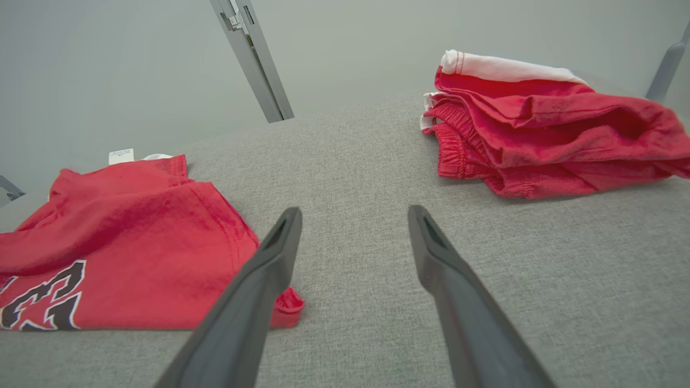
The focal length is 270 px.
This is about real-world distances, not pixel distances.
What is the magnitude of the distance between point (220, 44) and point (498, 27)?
632 millimetres

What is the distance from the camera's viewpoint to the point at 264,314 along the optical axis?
0.234 feet

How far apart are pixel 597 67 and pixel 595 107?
729 mm

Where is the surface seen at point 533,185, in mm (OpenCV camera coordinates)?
(129, -6, 178)

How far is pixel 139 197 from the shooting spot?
0.763ft

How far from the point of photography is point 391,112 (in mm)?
343

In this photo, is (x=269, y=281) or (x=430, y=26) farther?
(x=430, y=26)

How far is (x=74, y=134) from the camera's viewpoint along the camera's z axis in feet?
2.459

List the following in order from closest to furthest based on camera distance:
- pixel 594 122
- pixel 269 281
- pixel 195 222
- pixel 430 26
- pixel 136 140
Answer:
pixel 269 281 < pixel 594 122 < pixel 195 222 < pixel 430 26 < pixel 136 140

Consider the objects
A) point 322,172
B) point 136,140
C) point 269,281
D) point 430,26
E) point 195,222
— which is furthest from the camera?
point 136,140

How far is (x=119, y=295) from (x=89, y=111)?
78.9 cm

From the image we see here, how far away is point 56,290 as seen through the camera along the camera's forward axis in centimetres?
22.4

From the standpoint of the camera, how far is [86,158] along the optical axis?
808 mm

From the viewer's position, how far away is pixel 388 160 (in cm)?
25.9

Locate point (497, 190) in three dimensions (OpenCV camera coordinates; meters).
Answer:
(0.113, -0.003, 0.194)

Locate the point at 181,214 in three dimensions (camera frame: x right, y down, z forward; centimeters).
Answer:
(-14.2, 1.8, 23.2)

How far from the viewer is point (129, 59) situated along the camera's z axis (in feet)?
2.025

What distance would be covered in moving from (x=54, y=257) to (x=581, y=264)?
1.405ft

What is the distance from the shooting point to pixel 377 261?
0.183m

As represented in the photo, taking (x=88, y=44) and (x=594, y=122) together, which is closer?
(x=594, y=122)

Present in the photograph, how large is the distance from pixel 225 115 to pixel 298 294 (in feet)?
2.210

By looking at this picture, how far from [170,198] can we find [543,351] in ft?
0.930

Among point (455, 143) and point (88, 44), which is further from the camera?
point (88, 44)
